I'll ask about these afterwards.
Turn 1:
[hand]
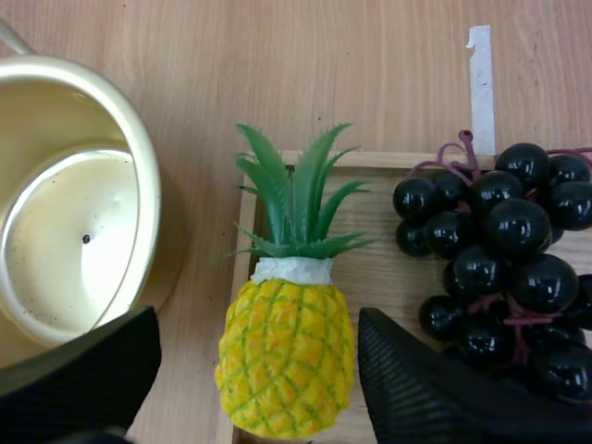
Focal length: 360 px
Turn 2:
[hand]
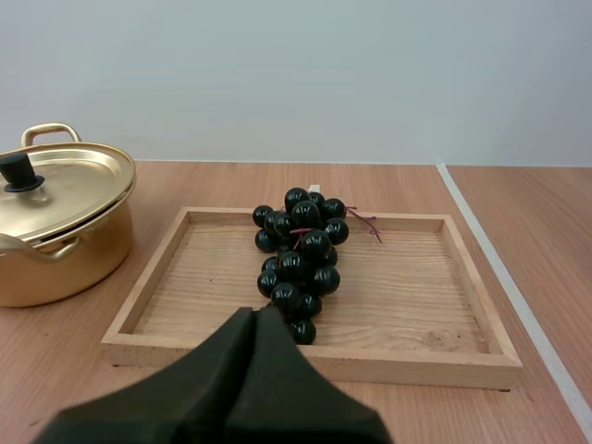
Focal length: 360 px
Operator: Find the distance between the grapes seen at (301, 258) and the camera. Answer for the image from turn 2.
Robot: 0.246 m
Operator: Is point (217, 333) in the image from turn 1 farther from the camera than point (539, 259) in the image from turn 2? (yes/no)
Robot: no
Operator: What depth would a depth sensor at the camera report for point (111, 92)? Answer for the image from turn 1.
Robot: 0.159 m
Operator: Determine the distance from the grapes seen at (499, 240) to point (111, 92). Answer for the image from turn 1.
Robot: 0.172 m
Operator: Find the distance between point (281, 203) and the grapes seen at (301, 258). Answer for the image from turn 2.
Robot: 0.167 m
